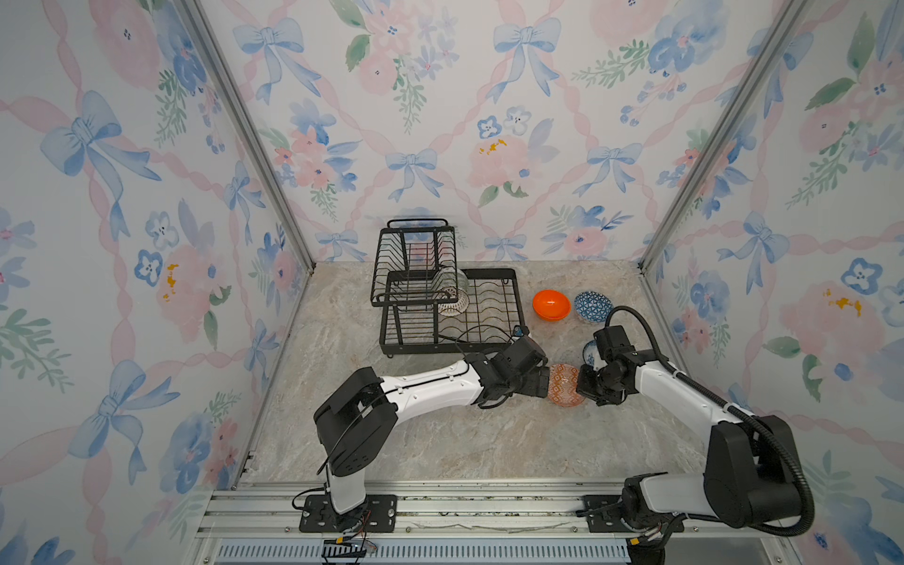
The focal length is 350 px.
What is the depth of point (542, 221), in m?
1.13
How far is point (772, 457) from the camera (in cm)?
45.7
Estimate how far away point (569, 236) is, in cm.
117.3
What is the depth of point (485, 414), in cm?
90.0
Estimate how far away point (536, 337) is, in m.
1.04
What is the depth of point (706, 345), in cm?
96.5
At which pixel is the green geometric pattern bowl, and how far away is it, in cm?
(460, 279), 110.2 cm
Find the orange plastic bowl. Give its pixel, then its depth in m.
(550, 305), 1.068 m
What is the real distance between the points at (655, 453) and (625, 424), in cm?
8.5
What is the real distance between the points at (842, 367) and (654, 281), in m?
0.63
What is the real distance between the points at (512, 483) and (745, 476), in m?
0.50
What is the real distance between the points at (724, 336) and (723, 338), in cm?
0.8
